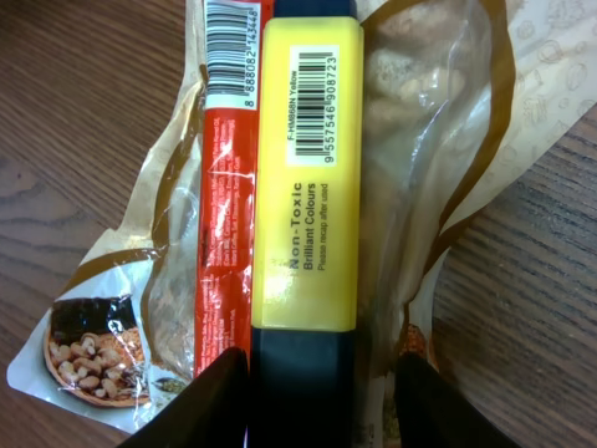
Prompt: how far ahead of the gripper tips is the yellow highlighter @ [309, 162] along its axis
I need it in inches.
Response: 0.7 in

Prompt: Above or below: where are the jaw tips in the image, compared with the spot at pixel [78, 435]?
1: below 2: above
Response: 2: above

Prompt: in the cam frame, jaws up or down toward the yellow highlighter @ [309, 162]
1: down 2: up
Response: 2: up

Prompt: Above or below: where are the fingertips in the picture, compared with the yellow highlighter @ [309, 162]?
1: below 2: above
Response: 1: below

